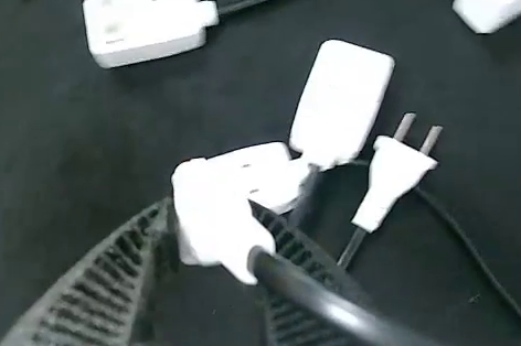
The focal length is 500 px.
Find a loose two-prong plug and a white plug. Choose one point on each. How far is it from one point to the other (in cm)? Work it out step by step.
Loose two-prong plug: pixel (394, 170), depth ~ 20.6 cm
White plug: pixel (213, 205), depth ~ 12.3 cm
Offset in the image plane ~ 7.0 cm
Depth offset = 20.6 - 12.3 = 8.3 cm
Straight-line distance = sqrt(offset in the image plane**2 + depth offset**2) = sqrt(7.0**2 + 8.3**2) = 10.9 cm
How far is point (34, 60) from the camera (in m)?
0.233
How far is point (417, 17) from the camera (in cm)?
23.2
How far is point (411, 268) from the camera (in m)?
0.214
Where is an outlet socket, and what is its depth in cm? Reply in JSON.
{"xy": [343, 101], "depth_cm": 20.5}
